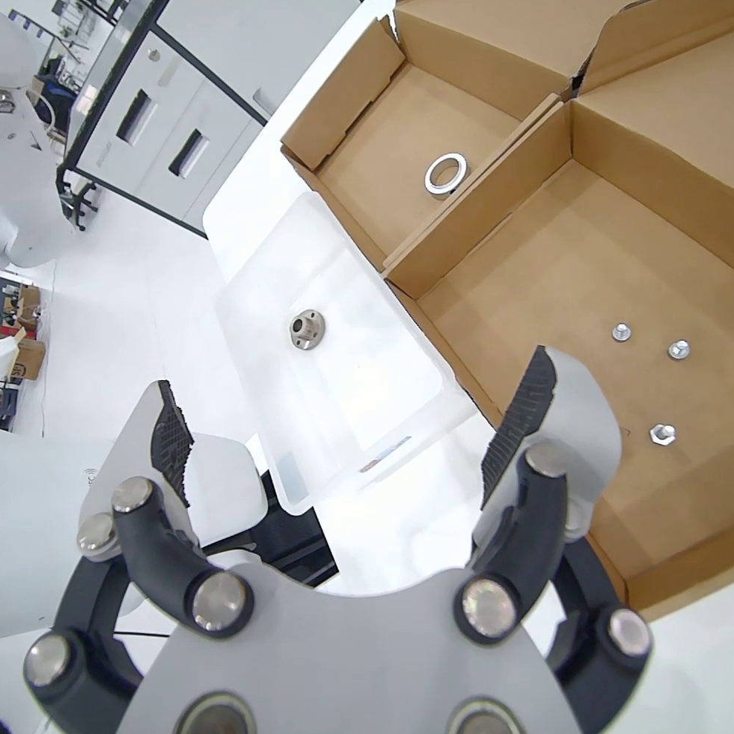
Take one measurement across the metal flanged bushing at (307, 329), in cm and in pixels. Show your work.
Physical size ≈ 5.4 cm
Endpoints: (307, 309), (307, 349)
Size in the image = 349 - 309 = 40 px
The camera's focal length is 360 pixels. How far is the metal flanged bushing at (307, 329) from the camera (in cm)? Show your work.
Depth = focal length · physical size / size in the image = 360 · 5.4 / 40 = 48.6 cm
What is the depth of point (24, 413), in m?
3.80
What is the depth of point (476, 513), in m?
0.32
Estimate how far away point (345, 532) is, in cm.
39.4
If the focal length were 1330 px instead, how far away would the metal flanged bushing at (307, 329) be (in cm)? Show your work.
Depth = focal length · physical size / size in the image = 1330 · 5.4 / 40 = 179.6 cm
